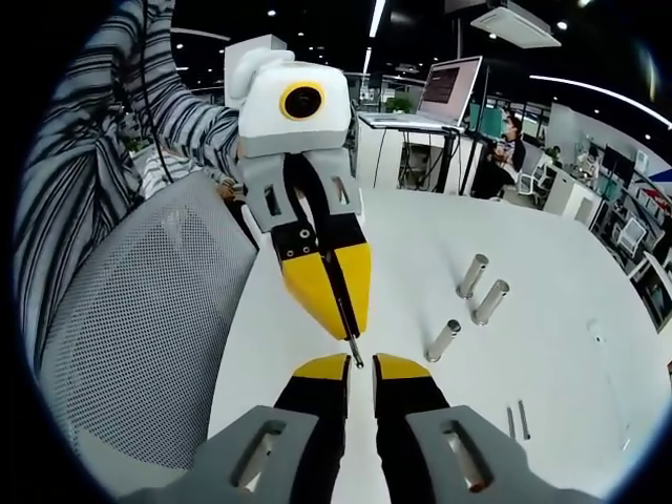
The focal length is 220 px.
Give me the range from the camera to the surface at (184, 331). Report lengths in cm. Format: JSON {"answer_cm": 18.4}
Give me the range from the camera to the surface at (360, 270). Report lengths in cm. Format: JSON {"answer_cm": 11.7}
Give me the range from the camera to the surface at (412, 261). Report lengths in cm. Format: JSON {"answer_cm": 32.6}
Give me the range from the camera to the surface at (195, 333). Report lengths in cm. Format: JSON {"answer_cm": 19.9}
